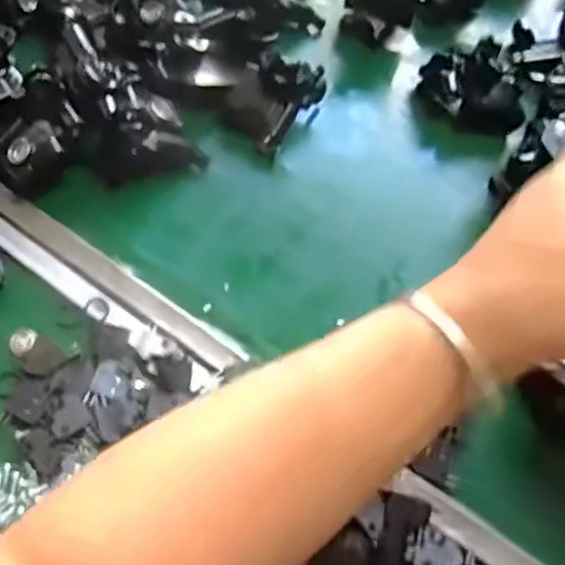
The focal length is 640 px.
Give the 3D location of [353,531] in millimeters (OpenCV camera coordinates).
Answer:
(39, 144, 395)

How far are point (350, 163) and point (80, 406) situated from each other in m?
0.30

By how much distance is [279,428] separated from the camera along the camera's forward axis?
0.24 m

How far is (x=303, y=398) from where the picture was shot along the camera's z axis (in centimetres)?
24.2

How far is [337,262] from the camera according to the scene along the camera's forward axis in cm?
48.6

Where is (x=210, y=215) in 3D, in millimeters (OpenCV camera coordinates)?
(-58, -53, 502)

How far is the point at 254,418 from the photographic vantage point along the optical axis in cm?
24.0

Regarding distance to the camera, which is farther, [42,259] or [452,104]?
[452,104]

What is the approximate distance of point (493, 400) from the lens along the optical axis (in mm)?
251

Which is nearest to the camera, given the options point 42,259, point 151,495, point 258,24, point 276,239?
point 151,495

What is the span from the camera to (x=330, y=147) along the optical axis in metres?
0.56

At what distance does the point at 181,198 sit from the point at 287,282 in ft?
0.37

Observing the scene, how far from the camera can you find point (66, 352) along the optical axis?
0.42 meters

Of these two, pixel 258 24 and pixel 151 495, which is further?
pixel 258 24

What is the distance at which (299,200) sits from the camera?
518 mm

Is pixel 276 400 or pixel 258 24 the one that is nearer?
pixel 276 400

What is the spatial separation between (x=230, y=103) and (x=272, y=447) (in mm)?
347

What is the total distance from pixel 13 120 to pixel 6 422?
22.5 centimetres

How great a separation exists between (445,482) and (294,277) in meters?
0.17

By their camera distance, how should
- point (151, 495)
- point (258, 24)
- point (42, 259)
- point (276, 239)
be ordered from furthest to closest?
1. point (258, 24)
2. point (276, 239)
3. point (42, 259)
4. point (151, 495)

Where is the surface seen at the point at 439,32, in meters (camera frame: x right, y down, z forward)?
(0.158, -0.259, 0.675)

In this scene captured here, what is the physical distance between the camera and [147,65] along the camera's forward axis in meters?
0.52

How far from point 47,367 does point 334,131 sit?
1.042 feet
